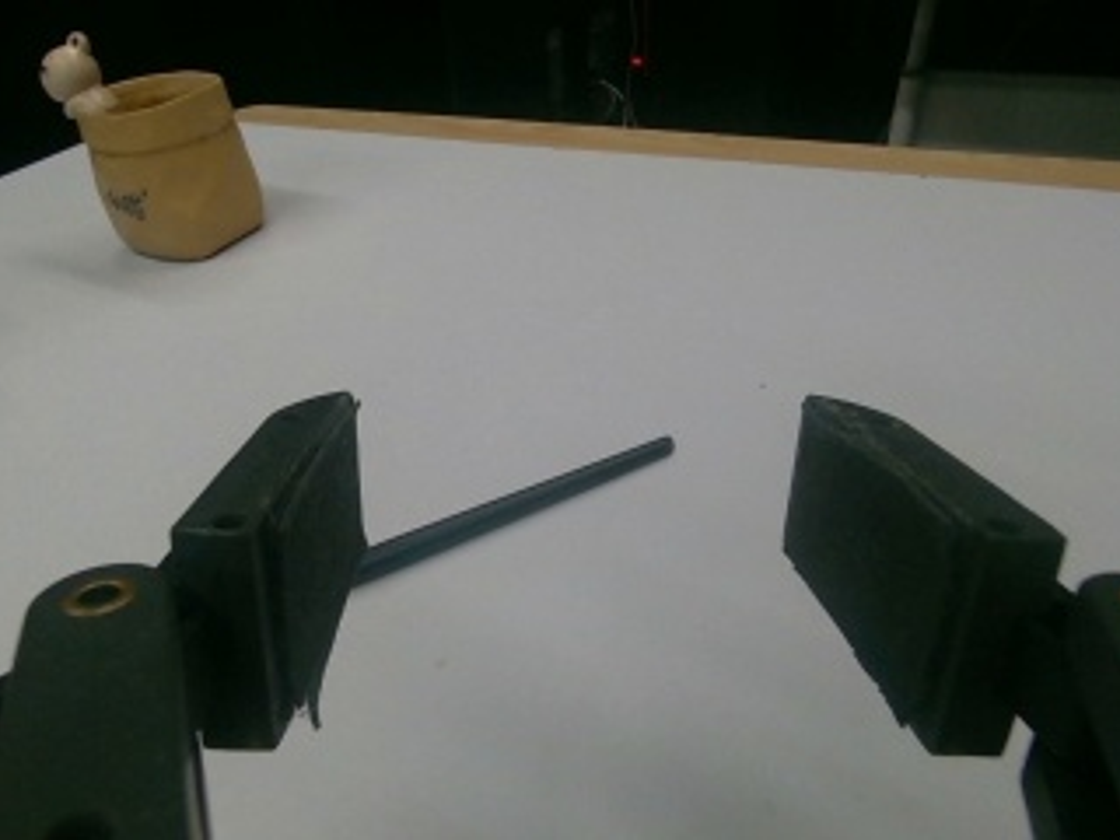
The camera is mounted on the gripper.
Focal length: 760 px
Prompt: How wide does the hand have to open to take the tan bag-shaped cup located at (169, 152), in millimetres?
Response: ~77 millimetres

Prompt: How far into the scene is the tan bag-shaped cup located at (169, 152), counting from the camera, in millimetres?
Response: ~363 millimetres

